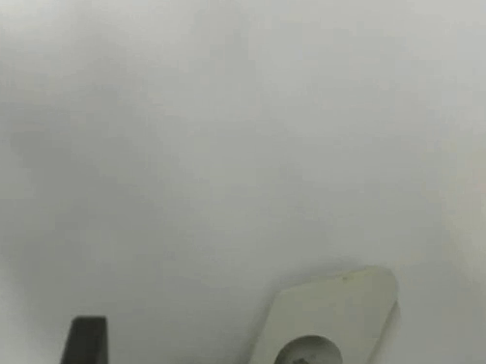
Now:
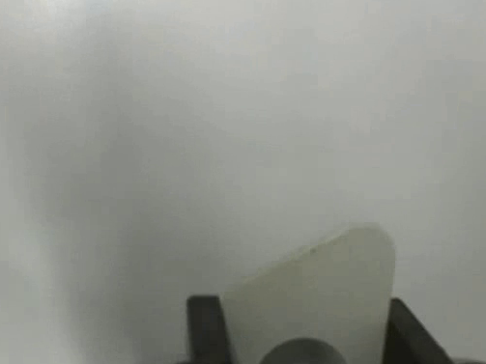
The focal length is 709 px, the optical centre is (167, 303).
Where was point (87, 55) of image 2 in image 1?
[111, 193]
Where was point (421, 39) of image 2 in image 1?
[375, 126]
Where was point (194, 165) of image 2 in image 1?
[213, 258]
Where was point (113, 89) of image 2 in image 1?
[137, 214]
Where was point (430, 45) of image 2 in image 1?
[383, 130]
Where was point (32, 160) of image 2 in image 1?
[82, 281]
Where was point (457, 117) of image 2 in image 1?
[416, 178]
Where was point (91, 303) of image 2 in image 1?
out of view
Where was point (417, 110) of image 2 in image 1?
[383, 179]
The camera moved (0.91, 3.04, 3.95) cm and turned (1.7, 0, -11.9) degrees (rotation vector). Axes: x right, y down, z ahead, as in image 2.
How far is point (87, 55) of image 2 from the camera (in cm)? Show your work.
In image 1: (111, 193)
Lens distortion: small
Without the rotation = (111, 193) rotated by (-1.7, 0, 11.9) degrees = (133, 205)
Shift in y = 205 − 55 = 150 px
Pixels from centre = 205 − 303 = -98 px
Depth = (focal length × move down − pixels from centre × move ahead) ÷ shift = (709 × 3.04 − (-98) × 3.95) ÷ 150 = (2155.36 − (-387.1)) ÷ 150 = 2542.46 ÷ 150 = 16.9 cm
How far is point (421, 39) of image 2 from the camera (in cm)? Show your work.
In image 1: (375, 126)
Lens distortion: small
Without the rotation = (375, 126) rotated by (-1.7, 0, 11.9) degrees = (403, 194)
Shift in y = 194 − 39 = 155 px
Pixels from centre = 194 − 303 = -109 px
Depth = (focal length × move down − pixels from centre × move ahead) ÷ shift = (709 × 3.04 − (-109) × 3.95) ÷ 155 = (2155.36 − (-430.55)) ÷ 155 = 2585.91 ÷ 155 = 16.7 cm
